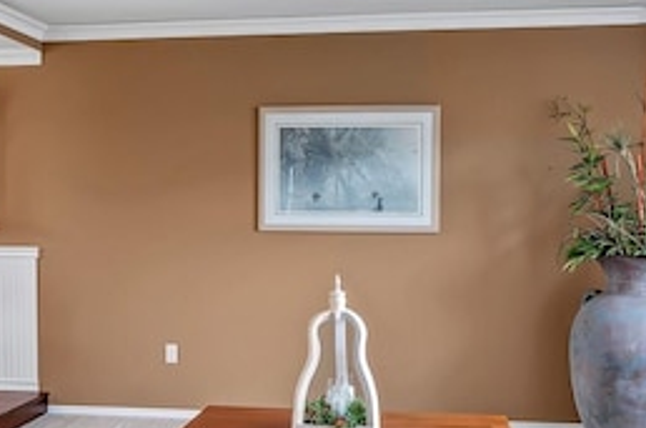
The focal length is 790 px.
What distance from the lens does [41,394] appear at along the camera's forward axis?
502cm

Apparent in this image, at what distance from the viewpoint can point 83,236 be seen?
5.06m

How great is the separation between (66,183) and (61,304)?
2.54 feet

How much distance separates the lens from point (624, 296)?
3867 millimetres

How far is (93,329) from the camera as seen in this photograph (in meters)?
5.04

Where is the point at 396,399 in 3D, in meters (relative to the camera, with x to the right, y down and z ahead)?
(0.45, 1.12, 4.73)

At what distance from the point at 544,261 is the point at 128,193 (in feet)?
8.50

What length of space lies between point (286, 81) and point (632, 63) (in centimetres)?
202

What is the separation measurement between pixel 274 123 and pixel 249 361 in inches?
58.0

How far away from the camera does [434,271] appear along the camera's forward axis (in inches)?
185

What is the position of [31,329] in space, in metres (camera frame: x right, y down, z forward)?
(-1.89, 0.75, 5.10)

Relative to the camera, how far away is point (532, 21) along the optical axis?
15.2ft

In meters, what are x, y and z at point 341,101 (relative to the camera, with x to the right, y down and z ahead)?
(0.11, -0.68, 4.81)

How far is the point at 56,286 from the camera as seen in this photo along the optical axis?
509 cm

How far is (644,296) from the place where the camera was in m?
3.86

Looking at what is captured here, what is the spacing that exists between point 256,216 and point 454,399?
1.63 metres

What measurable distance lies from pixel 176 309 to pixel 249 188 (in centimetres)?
89

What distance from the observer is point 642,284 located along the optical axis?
12.7 ft
